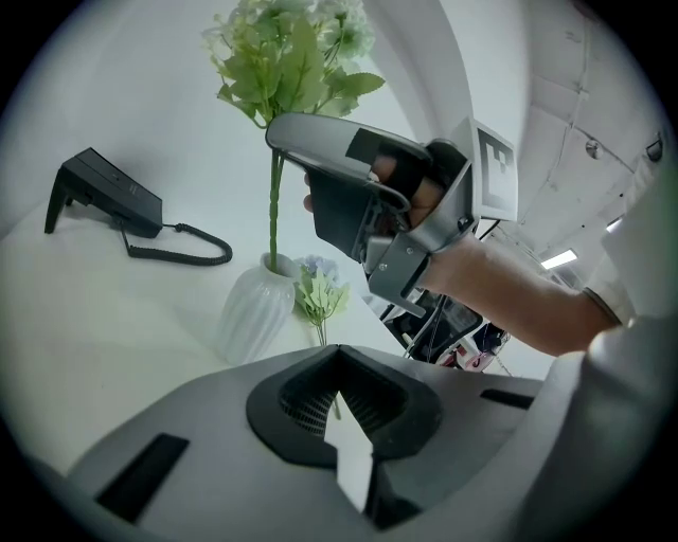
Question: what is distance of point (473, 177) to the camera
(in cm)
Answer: 8.5 cm

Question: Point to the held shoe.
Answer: not visible

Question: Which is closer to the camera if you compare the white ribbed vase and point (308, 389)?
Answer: point (308, 389)

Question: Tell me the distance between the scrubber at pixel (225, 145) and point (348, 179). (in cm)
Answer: no scrubber visible

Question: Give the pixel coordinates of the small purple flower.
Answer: (317, 288)

